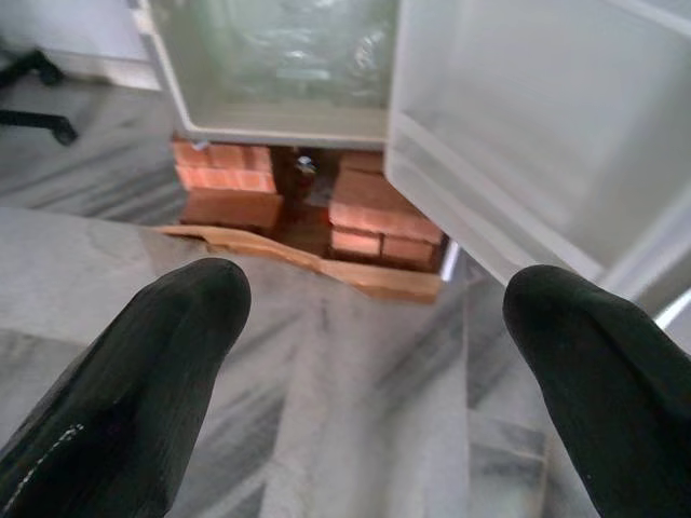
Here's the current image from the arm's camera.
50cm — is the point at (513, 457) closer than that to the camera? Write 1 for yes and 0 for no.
0
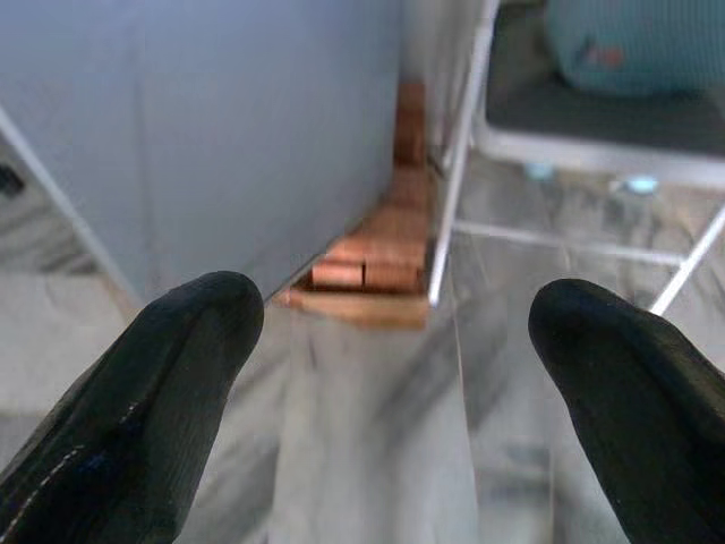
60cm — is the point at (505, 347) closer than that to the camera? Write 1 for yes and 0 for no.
0
